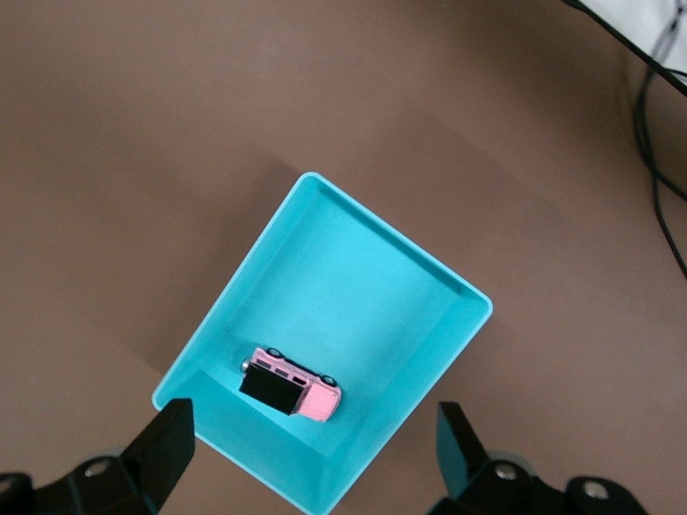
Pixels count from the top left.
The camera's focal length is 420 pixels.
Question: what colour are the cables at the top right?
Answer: black

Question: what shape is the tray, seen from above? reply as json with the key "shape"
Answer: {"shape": "rectangle"}

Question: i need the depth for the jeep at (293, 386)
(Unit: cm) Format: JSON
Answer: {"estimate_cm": 50.5}

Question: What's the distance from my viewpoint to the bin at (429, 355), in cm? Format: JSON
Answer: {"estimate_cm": 48.6}

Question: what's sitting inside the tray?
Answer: a toy car

